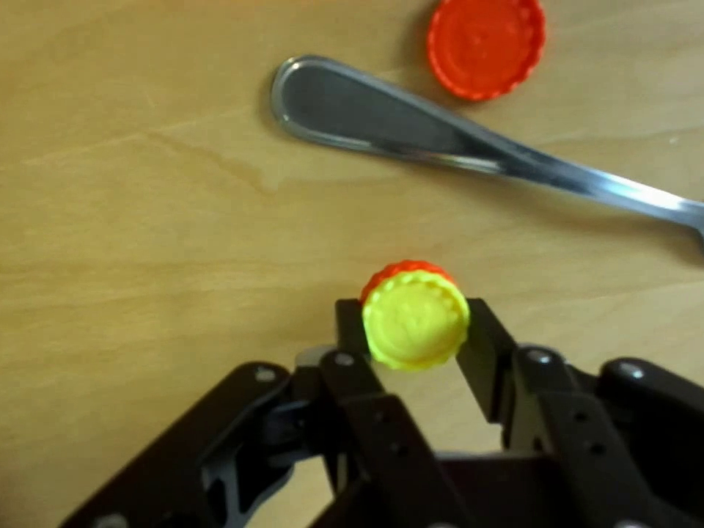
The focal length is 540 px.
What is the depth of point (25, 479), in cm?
24.6
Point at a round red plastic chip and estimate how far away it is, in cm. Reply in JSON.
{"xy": [487, 31], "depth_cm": 14.8}
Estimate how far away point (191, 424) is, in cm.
10.2
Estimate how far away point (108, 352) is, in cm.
21.0
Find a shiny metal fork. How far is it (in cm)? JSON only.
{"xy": [340, 108], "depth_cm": 16.0}
